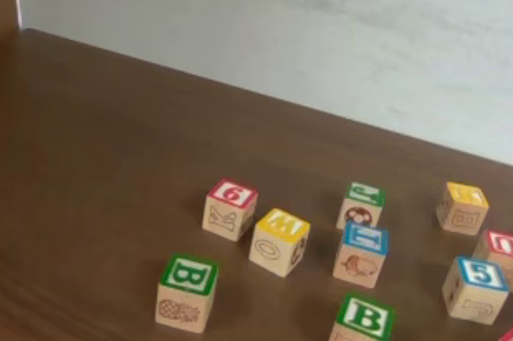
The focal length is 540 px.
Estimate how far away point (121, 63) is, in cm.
67.5
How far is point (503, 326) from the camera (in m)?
0.362
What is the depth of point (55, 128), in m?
0.510
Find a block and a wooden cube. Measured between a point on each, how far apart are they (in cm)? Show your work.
Block: pixel (359, 336), depth ≈ 29.8 cm
Wooden cube: pixel (474, 287), depth ≈ 34.9 cm
Gap across the image ≈ 8.7 cm
Depth gap = 34.9 - 29.8 = 5.1 cm
Straight-line distance = √(gap across the image² + depth gap²) = √(8.7² + 5.1²) = 10.1 cm
